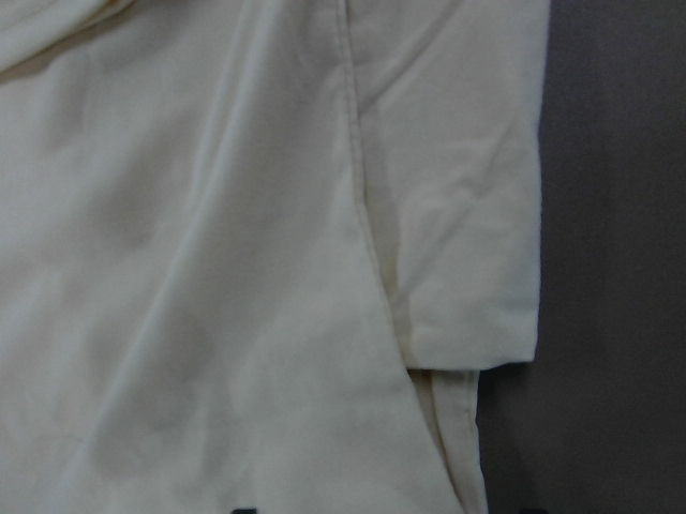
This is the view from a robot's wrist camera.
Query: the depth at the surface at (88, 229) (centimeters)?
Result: roughly 17.6 cm
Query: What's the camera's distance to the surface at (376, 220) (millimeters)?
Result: roughly 153 mm
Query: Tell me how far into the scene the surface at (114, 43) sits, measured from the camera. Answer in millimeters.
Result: roughly 167 mm
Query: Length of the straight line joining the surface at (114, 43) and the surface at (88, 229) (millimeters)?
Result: roughly 65 mm
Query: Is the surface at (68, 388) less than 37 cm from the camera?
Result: yes
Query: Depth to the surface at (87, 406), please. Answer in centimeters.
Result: roughly 17.8 cm
